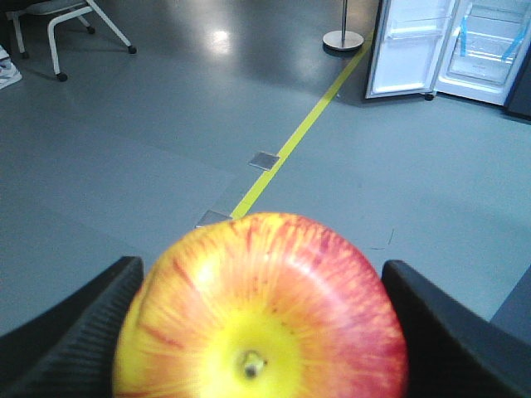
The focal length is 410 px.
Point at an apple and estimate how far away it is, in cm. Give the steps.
Pixel: (262, 306)
Edge pixels: (131, 305), (391, 305)
Span in the image = 391 - 131 = 260 px
Real span ≈ 6.1 cm
Distance from the camera = focal length × real span / span in the image = 410 × 6.1 / 260 = 9.6 cm
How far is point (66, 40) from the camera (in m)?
2.989
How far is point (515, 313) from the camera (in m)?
1.084
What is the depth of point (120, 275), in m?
0.101
